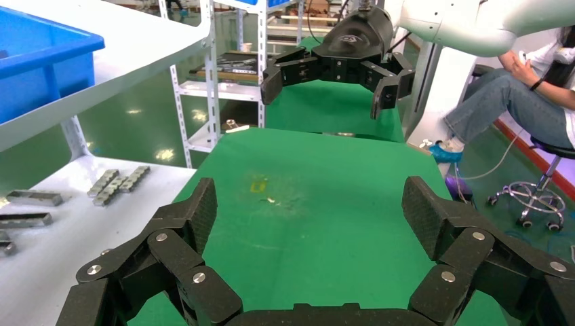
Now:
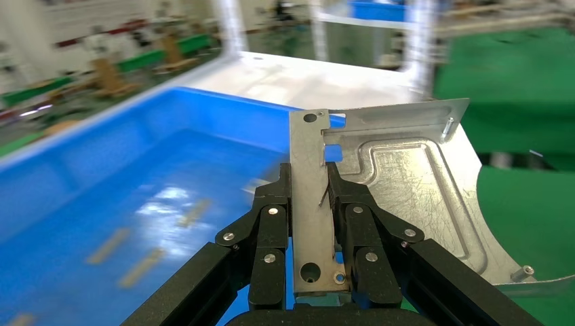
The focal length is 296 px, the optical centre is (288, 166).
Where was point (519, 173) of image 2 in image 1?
[309, 136]
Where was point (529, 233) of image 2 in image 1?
[297, 177]
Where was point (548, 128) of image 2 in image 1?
[354, 112]
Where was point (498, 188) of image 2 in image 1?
[288, 146]
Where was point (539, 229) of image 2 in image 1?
[305, 175]
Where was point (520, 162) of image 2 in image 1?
hidden
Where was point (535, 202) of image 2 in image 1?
[311, 156]
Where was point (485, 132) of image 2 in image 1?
[311, 114]
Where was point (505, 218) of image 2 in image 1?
[284, 167]
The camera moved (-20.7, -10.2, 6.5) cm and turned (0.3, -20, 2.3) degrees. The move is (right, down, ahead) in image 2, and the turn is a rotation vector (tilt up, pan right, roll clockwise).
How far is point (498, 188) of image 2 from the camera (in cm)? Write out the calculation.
Match in image 1: (288, 146)
Lens distortion: small
Without the rotation = (288, 146) rotated by (-0.3, 20, -2.3) degrees = (395, 144)
Parallax in x = 395 - 498 = -103 px
Pixels from centre = 395 - 288 = 107 px
Depth = (focal length * move right - pixels from centre * move ahead) / parallax = (296 * (-20.7) - 107 * 6.5) / (-103) = (-6127.2 - 695.5) / (-103) = -6822.7 / (-103) = 66.2 cm
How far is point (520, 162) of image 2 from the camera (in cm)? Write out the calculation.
Match in image 1: hidden, so can't triangulate
Depth: about 104.5 cm
